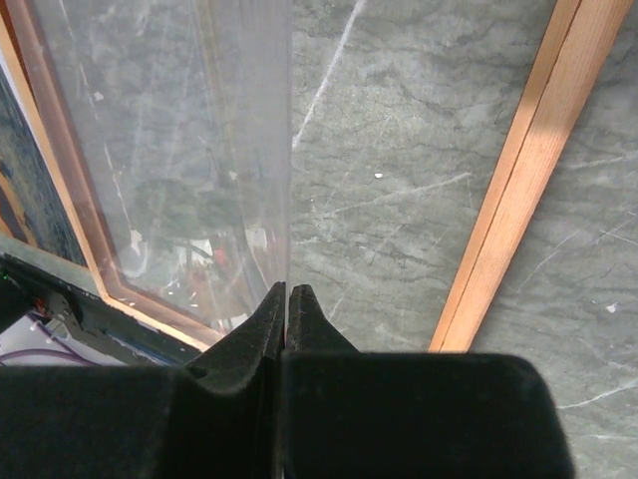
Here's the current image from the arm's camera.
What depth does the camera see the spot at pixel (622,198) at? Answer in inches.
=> The spot at pixel (622,198) sits about 7.3 inches away.
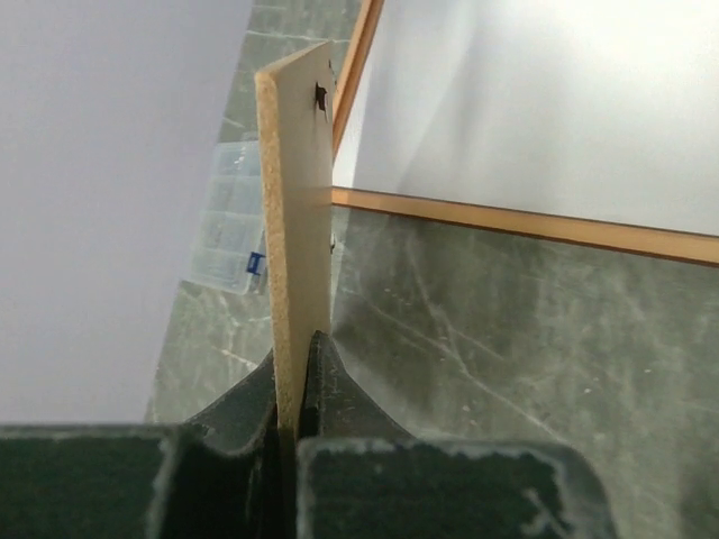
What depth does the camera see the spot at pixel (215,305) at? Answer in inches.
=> The spot at pixel (215,305) sits about 26.7 inches away.
